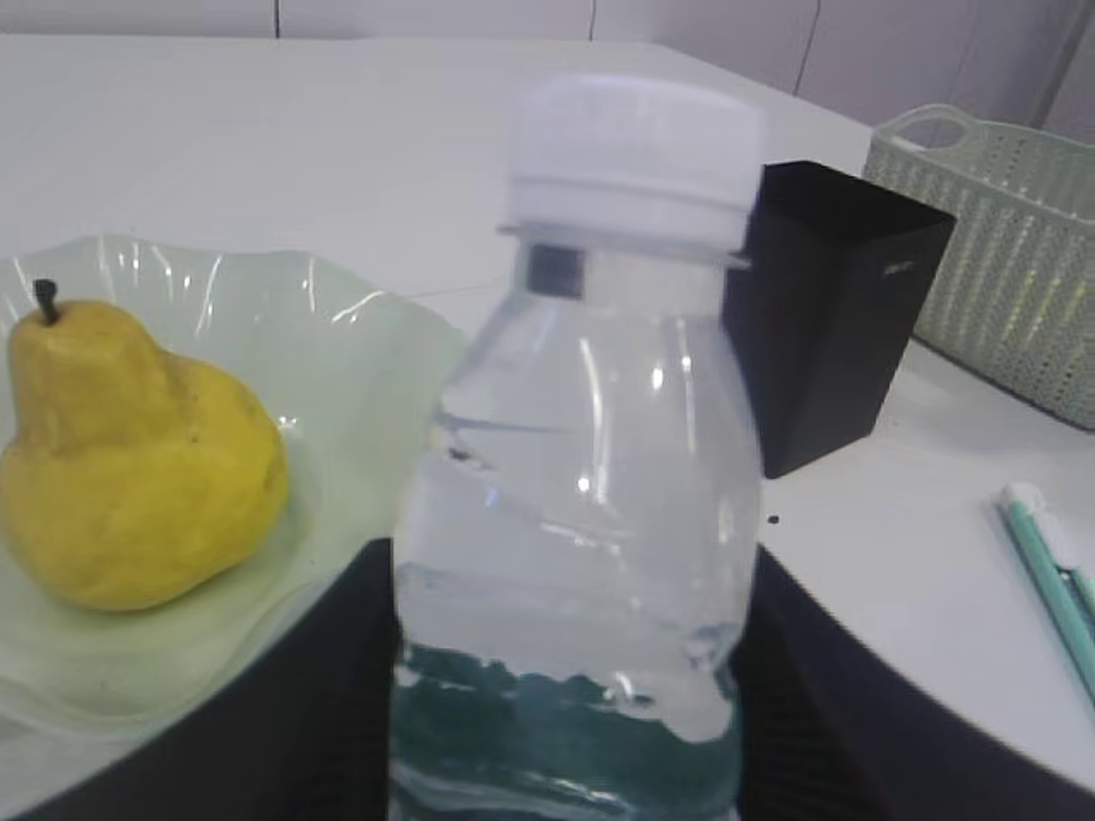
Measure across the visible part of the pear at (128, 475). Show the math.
True size ≈ 7.2 cm
Edge pixels: (15, 408), (254, 551)
Apparent size = √((254 - 15)² + (551 - 408)²) = 279 px
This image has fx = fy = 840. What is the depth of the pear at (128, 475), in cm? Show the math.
Depth = focal length · true size / apparent size = 840 · 7.2 / 279 = 21.7 cm
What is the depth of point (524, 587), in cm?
9.2
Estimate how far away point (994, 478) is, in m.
0.34
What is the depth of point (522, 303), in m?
0.10
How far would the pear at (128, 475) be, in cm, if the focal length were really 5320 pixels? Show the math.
Depth = focal length · true size / apparent size = 5320 · 7.2 / 279 = 137.3 cm
